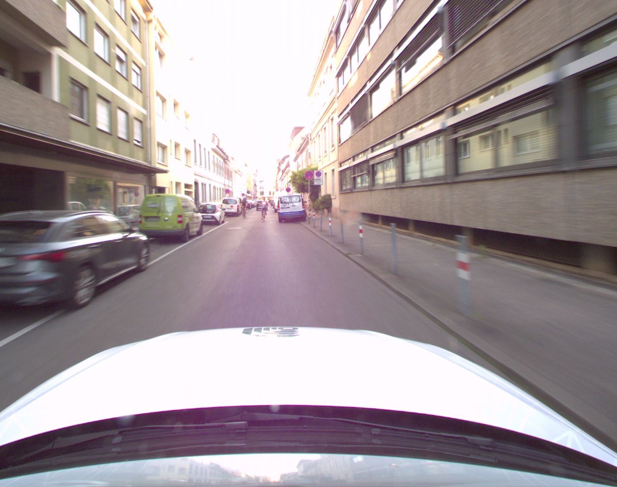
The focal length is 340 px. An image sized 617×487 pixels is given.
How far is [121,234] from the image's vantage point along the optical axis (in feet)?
20.4

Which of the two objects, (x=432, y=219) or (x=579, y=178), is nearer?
(x=579, y=178)

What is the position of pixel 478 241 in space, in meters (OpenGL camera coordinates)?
(4.05, 0.11, -8.99)

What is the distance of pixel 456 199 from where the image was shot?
903 cm

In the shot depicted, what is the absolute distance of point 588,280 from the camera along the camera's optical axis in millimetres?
5949

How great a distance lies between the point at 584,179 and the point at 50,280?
7.75 metres

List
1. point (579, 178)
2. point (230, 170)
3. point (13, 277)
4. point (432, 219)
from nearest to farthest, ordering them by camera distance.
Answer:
point (13, 277) < point (579, 178) < point (432, 219) < point (230, 170)

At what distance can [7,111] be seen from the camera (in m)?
7.13

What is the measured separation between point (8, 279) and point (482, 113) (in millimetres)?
8849

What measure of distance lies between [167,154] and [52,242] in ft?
59.6

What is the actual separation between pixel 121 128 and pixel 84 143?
3.71 metres

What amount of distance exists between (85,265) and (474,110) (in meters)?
8.19

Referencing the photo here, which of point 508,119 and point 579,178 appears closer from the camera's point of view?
point 579,178

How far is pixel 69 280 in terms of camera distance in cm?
440

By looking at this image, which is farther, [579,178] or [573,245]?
[573,245]

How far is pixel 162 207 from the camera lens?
11.7 metres

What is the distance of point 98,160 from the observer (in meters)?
11.6

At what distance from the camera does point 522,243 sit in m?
7.54

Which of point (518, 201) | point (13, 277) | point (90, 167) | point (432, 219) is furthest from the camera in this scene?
point (90, 167)

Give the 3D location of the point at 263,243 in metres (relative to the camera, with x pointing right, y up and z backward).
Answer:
(-1.60, 0.04, -11.55)

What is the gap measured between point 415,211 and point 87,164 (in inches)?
461

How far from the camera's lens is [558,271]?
6.53 m

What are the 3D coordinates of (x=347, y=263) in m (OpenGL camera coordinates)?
(0.82, -0.41, -8.06)
